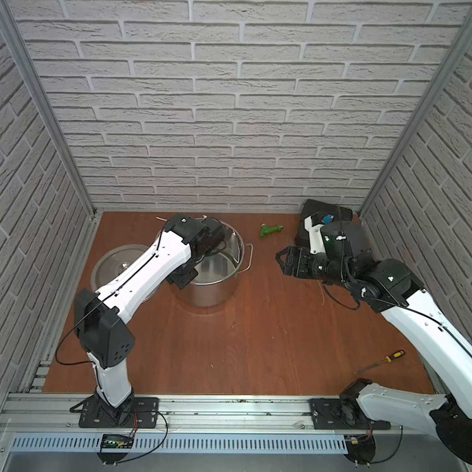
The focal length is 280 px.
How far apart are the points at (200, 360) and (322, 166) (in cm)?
83.1
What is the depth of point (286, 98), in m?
0.90
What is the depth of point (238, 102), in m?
0.91
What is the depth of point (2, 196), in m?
0.74
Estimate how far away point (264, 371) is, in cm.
83.2
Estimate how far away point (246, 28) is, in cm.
75.1
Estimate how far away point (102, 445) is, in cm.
73.0
